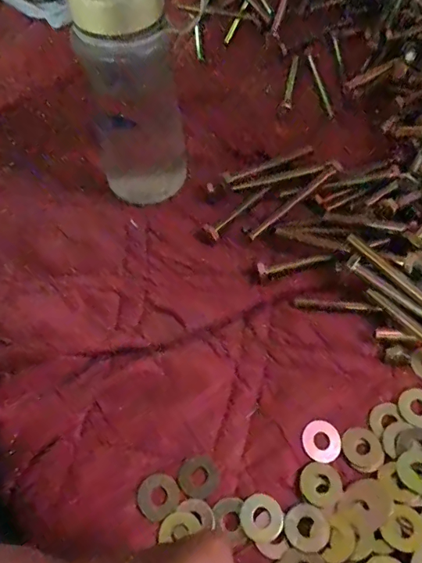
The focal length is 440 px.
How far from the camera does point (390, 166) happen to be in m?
0.38

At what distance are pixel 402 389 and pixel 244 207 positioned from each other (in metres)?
0.19

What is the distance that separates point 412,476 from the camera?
0.26 meters

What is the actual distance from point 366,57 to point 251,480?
435 millimetres

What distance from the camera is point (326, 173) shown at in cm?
38.0

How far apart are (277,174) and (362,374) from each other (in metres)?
0.18

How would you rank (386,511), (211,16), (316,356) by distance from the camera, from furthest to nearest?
1. (211,16)
2. (316,356)
3. (386,511)

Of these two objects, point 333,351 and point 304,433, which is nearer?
point 304,433

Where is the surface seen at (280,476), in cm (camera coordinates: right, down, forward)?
(4.2, 11.8, 26.4)

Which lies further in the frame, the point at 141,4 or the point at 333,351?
the point at 333,351

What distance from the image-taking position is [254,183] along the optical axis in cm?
38.3

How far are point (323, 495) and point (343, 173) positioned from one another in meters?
0.26

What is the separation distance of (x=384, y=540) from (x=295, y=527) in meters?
0.05

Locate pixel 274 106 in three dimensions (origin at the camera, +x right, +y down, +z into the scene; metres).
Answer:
(0.067, -0.185, 0.463)

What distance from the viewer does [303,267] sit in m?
0.34

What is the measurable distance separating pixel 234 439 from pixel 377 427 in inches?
3.62

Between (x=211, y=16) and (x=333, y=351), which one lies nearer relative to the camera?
(x=333, y=351)

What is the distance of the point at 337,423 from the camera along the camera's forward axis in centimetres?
28.3

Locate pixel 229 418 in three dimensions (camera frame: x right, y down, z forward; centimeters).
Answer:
(1.2, 8.9, 28.5)

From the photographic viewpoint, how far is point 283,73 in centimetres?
47.9

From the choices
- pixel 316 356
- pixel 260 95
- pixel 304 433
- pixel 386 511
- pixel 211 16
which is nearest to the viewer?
pixel 386 511

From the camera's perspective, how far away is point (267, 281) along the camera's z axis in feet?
1.11

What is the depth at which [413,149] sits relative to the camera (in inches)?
15.29
